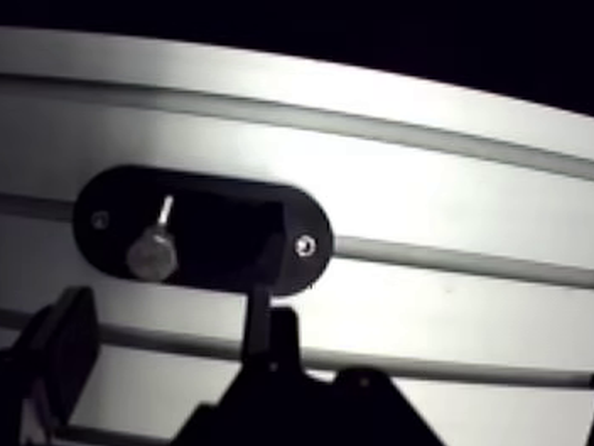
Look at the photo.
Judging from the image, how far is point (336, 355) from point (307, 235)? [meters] around 0.060 meters
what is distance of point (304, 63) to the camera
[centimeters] around 25.6 centimeters
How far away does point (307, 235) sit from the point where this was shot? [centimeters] around 25.1 centimeters
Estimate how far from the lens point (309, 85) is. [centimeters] around 25.7 centimeters
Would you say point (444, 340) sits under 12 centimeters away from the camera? no
